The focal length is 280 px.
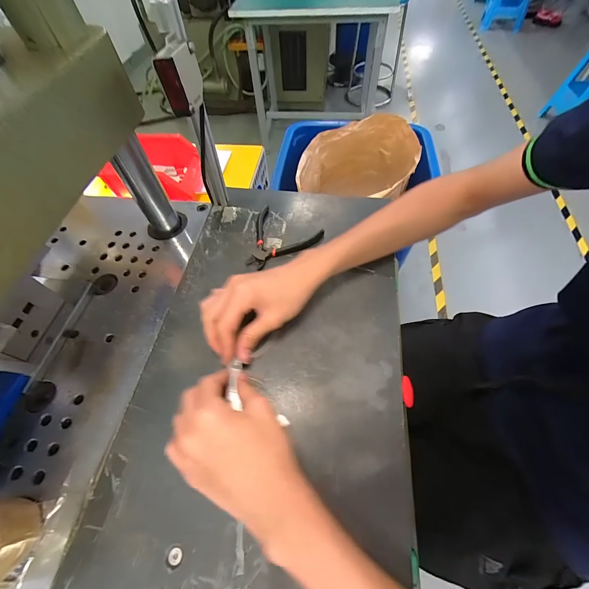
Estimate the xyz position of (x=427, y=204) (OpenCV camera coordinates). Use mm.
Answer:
(170, -114, 360)

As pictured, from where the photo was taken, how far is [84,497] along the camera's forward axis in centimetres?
26.9

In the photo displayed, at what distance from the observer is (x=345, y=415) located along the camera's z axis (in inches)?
11.76

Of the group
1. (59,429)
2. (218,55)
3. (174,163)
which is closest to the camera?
(59,429)

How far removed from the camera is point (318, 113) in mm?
2181

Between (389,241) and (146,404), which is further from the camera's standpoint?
(389,241)

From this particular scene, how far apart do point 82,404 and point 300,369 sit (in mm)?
248

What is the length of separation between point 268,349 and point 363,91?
2.43 metres

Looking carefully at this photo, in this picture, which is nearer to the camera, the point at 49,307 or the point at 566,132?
the point at 566,132

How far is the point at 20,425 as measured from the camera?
308 mm

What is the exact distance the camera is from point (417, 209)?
36.1 centimetres

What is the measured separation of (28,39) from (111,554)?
44.5cm

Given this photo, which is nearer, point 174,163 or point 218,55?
point 174,163

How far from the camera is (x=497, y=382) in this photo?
0.38 m

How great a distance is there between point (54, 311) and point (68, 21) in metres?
0.30

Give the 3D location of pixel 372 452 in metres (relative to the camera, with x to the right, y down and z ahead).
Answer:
(0.077, 0.156, 0.277)

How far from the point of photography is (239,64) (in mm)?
2076

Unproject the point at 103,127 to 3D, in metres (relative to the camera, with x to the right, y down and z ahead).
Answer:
(-0.207, -0.181, 0.305)

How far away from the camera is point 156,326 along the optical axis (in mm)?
362

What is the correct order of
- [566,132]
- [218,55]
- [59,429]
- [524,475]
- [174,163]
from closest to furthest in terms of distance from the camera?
1. [566,132]
2. [59,429]
3. [524,475]
4. [174,163]
5. [218,55]

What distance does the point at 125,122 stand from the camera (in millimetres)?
312

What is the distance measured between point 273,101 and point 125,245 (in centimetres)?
239.4

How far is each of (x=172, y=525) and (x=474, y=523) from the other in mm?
358
